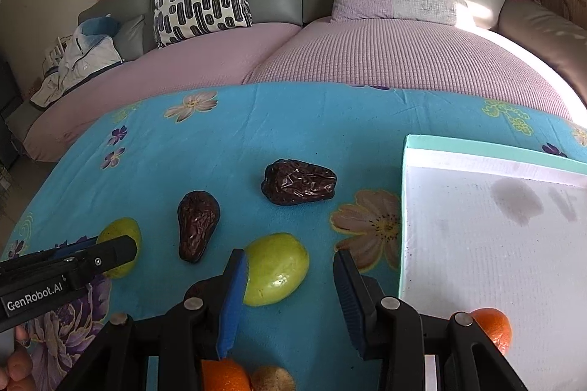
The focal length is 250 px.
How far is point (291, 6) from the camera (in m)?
0.723
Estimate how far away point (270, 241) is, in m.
0.144
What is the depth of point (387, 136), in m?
0.228
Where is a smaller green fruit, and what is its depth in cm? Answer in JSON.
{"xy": [277, 268], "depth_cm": 13.6}
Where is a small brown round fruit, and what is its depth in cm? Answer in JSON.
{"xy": [272, 386], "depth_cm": 9.7}
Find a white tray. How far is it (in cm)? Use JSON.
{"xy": [497, 154], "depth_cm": 15.9}
